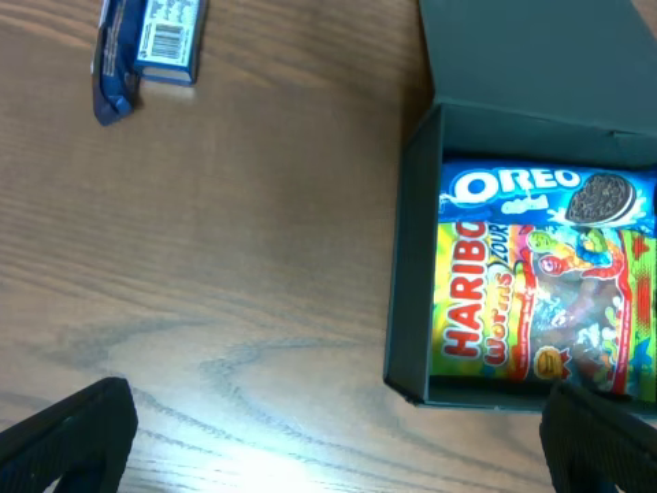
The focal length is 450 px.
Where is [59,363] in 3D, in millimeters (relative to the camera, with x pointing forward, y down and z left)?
(301, 79, 182)

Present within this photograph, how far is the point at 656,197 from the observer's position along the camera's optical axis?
12.94 inches

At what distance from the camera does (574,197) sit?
30.4 cm

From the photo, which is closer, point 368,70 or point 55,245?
point 55,245

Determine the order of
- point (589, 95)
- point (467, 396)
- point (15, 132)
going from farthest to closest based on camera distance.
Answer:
point (15, 132), point (589, 95), point (467, 396)

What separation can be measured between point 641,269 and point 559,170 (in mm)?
104

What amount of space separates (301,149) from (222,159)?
0.060 m

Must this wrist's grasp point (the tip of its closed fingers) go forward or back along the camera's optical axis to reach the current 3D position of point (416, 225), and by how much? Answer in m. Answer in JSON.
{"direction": "forward", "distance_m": 0.201}

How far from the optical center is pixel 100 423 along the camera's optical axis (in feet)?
0.278

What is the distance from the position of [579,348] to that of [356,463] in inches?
7.18

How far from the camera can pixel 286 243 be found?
0.329m

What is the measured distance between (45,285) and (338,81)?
0.260 meters

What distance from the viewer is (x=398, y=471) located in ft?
1.037

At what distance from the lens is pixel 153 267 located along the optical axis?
1.037 ft

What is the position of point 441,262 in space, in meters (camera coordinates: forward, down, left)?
(0.327, 0.012, -0.083)

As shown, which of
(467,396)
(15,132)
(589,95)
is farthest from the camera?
(15,132)

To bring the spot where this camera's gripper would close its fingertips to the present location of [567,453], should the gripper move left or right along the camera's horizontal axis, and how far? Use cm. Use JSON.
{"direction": "right", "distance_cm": 4.5}

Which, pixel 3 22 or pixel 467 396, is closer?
pixel 467 396

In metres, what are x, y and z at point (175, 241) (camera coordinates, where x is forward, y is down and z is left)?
(0.320, -0.003, 0.109)

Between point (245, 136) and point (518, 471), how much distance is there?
0.323 meters

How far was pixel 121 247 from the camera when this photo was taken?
1.034 feet

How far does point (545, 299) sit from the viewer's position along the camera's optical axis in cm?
32.2

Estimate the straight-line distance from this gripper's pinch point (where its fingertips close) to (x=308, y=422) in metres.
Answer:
0.237

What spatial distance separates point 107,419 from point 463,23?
339 millimetres

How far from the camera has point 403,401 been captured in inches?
12.73

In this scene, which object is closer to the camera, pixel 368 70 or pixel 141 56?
pixel 141 56

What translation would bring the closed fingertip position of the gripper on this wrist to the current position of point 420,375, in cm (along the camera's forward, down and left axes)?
(15.8, 4.0, -5.3)
